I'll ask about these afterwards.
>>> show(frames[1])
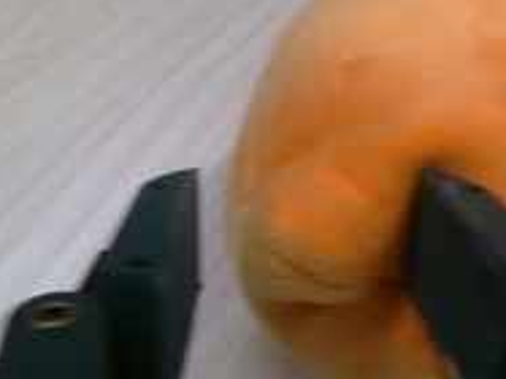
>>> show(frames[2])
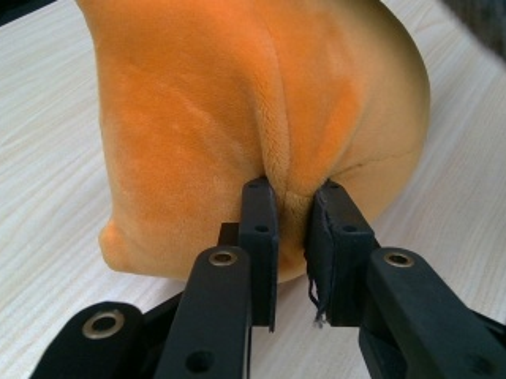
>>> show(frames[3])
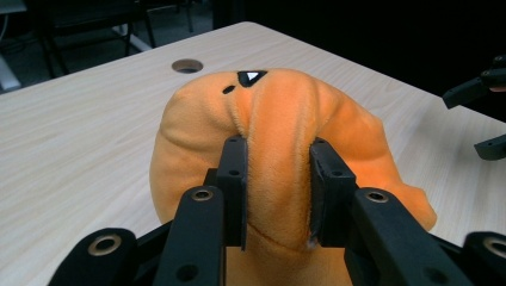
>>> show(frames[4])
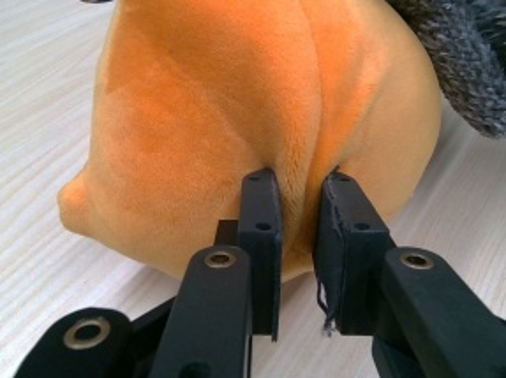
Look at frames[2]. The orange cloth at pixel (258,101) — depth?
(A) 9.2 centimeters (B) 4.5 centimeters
(A) 9.2 centimeters
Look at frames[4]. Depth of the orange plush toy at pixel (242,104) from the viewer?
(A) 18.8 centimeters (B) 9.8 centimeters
(B) 9.8 centimeters
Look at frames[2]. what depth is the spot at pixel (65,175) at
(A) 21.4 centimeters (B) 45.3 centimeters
(A) 21.4 centimeters
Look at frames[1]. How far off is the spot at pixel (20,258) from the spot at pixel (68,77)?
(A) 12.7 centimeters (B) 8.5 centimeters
(B) 8.5 centimeters
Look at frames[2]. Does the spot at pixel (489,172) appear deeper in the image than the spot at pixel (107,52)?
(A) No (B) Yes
(B) Yes
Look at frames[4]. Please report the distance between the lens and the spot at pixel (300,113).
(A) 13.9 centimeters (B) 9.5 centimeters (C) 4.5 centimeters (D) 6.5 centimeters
(B) 9.5 centimeters
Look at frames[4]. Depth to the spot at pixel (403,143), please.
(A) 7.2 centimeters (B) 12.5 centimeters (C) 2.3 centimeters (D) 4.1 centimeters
(B) 12.5 centimeters
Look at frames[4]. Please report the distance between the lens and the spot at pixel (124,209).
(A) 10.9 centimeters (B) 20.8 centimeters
(A) 10.9 centimeters
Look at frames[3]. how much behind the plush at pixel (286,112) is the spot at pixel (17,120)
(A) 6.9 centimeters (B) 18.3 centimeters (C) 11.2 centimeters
(B) 18.3 centimeters
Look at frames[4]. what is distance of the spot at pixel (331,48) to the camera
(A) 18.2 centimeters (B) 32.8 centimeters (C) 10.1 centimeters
(C) 10.1 centimeters
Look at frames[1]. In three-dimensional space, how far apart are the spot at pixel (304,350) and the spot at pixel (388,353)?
1.9 centimeters
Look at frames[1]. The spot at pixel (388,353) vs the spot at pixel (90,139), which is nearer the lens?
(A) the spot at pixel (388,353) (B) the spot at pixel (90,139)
(A) the spot at pixel (388,353)
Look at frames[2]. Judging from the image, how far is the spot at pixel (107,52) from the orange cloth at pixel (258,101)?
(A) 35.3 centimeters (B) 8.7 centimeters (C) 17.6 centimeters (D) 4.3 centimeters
(D) 4.3 centimeters
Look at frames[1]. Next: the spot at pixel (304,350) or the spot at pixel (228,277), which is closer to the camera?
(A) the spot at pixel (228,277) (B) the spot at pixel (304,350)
(B) the spot at pixel (304,350)
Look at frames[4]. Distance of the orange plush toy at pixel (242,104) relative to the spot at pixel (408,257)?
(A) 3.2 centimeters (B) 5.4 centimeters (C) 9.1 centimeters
(B) 5.4 centimeters
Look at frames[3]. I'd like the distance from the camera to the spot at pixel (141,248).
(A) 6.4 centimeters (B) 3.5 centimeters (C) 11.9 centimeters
(A) 6.4 centimeters
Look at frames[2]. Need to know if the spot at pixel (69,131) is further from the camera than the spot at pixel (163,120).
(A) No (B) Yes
(B) Yes
